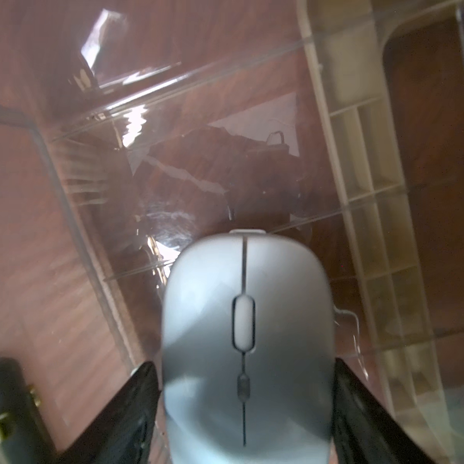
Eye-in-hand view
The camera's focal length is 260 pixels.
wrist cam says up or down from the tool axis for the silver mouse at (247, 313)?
Up.
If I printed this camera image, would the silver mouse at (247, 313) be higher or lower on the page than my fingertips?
Higher.
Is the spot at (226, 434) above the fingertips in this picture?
No.
